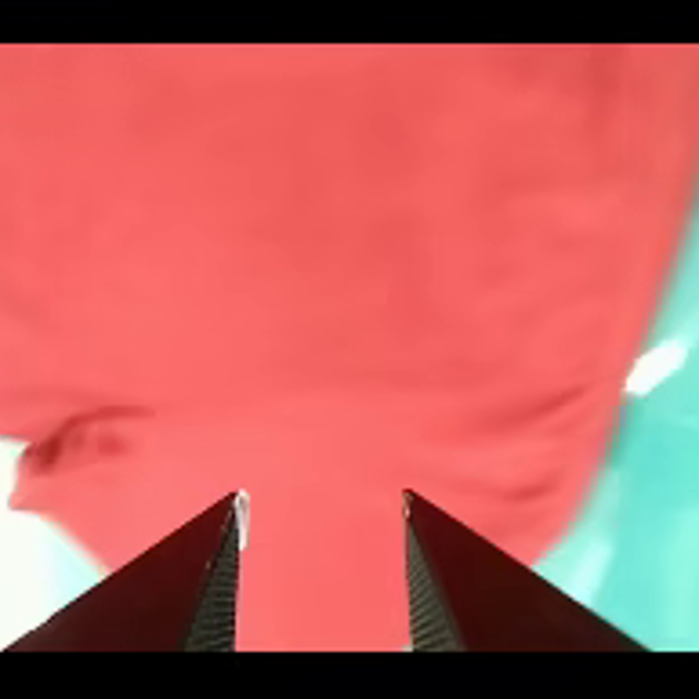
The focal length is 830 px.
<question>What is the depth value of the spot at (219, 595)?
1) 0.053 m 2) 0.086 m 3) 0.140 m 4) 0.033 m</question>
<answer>3) 0.140 m</answer>
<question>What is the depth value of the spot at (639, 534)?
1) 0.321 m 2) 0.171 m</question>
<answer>1) 0.321 m</answer>
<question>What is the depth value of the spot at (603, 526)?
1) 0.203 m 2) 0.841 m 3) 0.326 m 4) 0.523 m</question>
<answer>3) 0.326 m</answer>
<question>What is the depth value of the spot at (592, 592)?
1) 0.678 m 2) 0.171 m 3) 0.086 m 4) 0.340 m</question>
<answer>4) 0.340 m</answer>
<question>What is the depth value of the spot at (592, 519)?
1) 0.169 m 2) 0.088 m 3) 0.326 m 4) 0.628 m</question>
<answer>3) 0.326 m</answer>
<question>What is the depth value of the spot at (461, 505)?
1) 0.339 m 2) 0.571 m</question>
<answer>1) 0.339 m</answer>
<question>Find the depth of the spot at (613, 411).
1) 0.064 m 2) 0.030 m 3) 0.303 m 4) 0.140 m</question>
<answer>3) 0.303 m</answer>
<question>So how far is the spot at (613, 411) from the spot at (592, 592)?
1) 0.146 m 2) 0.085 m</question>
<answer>2) 0.085 m</answer>
